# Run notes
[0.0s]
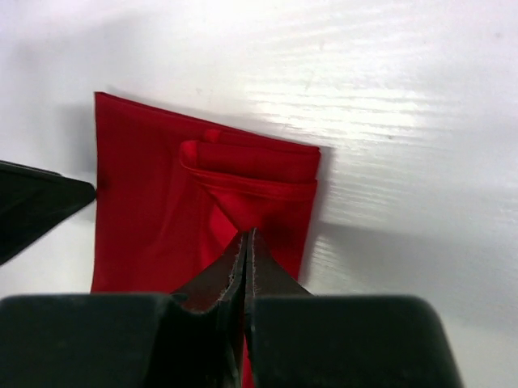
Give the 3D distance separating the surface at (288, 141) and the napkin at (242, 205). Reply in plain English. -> The straight-line distance between the surface at (288, 141) and the napkin at (242, 205) is 0.04 metres.
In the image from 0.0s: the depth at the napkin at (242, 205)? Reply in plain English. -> Relative to the camera, the napkin at (242, 205) sits at a depth of 0.17 metres.
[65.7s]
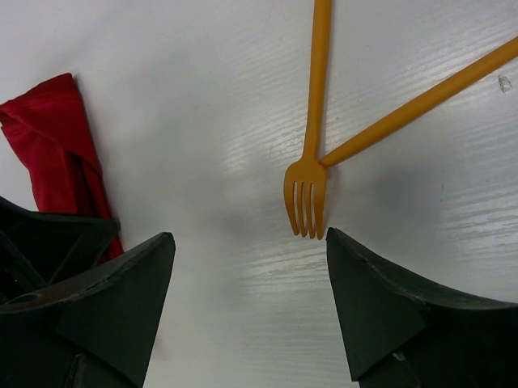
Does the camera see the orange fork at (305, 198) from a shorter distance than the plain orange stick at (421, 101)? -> nope
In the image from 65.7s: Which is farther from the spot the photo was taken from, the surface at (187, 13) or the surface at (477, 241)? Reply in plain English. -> Comparing the surface at (187, 13) with the surface at (477, 241), the object at greater depth is the surface at (187, 13).
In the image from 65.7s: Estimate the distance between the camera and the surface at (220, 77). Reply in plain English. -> The camera depth at the surface at (220, 77) is 0.20 metres.
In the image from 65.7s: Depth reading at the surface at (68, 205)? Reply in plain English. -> The camera is separated from the surface at (68, 205) by 0.26 metres.
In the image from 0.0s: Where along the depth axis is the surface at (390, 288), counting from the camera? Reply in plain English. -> The distance from the camera to the surface at (390, 288) is 0.15 metres.
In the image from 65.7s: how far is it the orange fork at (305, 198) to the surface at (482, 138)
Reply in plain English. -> In the real scene, the orange fork at (305, 198) and the surface at (482, 138) are separated by 0.09 metres, point to point.
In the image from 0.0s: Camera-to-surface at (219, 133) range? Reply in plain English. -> The surface at (219, 133) lies at roughly 0.17 metres from the camera.
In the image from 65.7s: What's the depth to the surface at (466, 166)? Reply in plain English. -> Measured from the camera, the surface at (466, 166) is 0.15 metres away.
